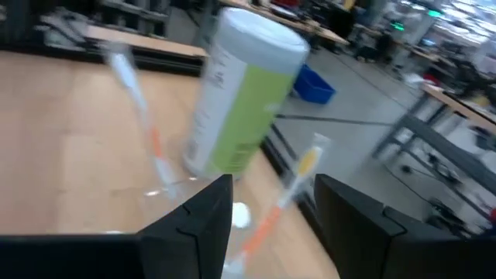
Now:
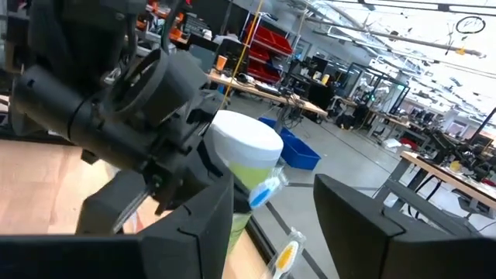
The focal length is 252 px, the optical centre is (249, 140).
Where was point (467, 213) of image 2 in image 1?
[484, 151]
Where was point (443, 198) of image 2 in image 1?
[462, 134]
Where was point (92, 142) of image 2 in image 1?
moved
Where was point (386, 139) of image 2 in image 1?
[408, 75]
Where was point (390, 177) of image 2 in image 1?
[408, 114]
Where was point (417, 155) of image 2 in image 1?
[442, 89]
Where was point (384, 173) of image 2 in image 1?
[401, 109]
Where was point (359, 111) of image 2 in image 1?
[382, 43]
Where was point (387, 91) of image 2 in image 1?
[419, 18]
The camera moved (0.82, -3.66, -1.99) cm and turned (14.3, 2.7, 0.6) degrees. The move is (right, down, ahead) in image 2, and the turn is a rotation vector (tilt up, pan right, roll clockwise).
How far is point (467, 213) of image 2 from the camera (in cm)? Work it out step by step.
In image 1: (484, 151)
Lens distortion: small
Corrected for the turn = (484, 151) rotated by (-14.3, -2.7, -0.6) degrees = (472, 212)
Disparity in x = 472 − 467 = 5 px, too small to triangulate
Estimated depth ≈ 301.1 cm
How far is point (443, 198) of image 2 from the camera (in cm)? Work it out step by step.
In image 1: (462, 134)
Lens distortion: small
Corrected for the turn = (462, 134) rotated by (-14.3, -2.7, -0.6) degrees = (447, 195)
Disparity in x = 447 − 443 = 4 px, too small to triangulate
Estimated depth ≈ 291.6 cm
